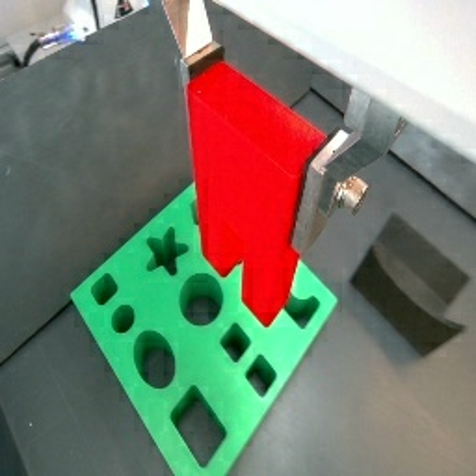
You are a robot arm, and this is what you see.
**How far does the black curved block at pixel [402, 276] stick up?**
~6.4 centimetres.

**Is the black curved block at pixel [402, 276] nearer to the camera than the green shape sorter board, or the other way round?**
The green shape sorter board.

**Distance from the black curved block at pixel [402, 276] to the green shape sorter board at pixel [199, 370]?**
~32.2 centimetres.

